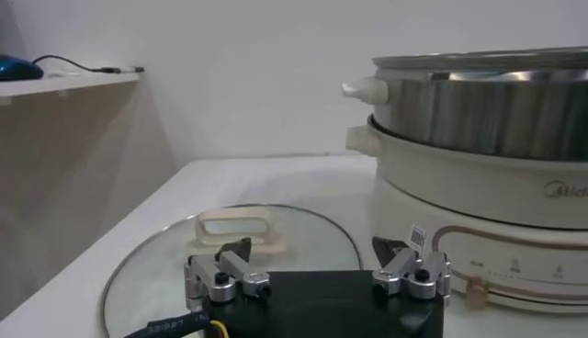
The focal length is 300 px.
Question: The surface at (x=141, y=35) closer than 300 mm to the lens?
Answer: no

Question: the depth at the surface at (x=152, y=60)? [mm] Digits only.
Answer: 666

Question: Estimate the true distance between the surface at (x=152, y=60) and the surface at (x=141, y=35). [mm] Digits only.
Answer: 53

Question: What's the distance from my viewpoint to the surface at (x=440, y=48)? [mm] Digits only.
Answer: 619

